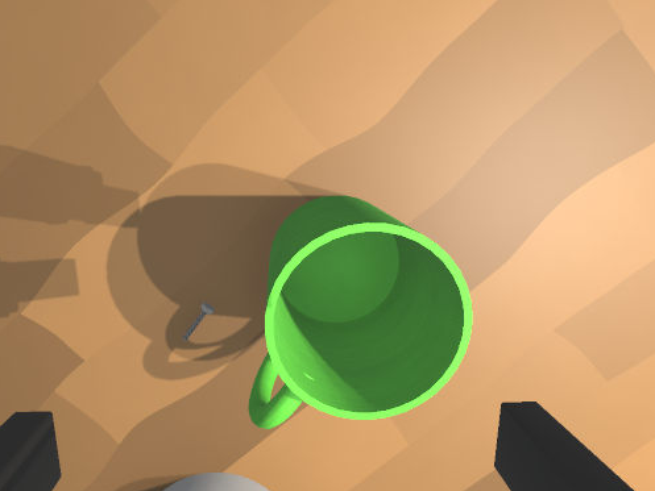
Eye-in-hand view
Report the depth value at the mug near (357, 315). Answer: ~282 millimeters
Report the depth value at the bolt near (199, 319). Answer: ~273 millimeters
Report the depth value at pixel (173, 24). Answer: ~249 millimeters
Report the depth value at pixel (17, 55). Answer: ~244 millimeters
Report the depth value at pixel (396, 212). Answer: ~277 millimeters
